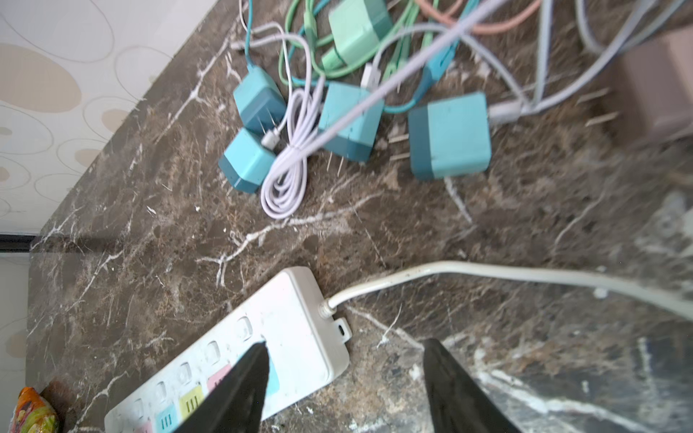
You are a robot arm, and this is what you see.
### If the arm must stay on the far side of the teal adapter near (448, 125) from the teal plug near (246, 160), which side of the teal adapter should it be on, left or right?
right

### From the viewpoint of someone facing the lens, which side is the teal adapter on when compared to the teal plug, left or right?
left

### If an ultrasonic sensor beside the lens pinged both, which echo would return last: the teal plug or the teal adapter?
the teal plug

